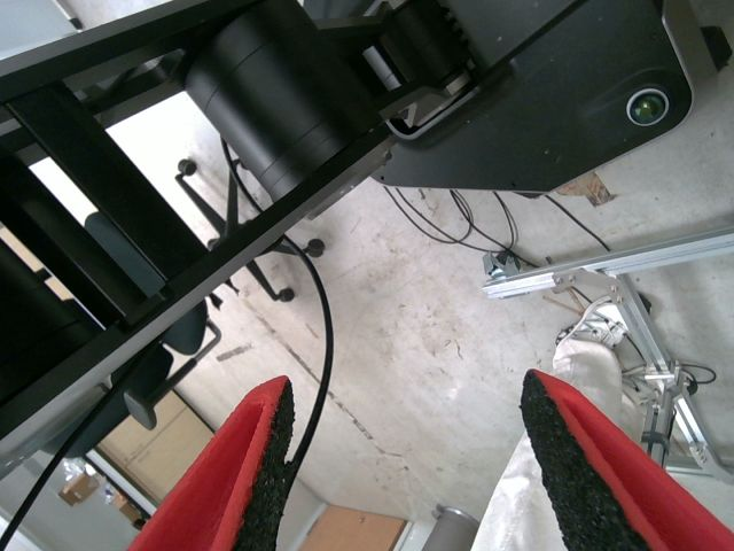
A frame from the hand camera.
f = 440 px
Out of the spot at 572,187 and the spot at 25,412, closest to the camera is the spot at 25,412.
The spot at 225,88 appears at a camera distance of 33.5 cm.
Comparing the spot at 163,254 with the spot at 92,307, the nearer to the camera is the spot at 163,254.
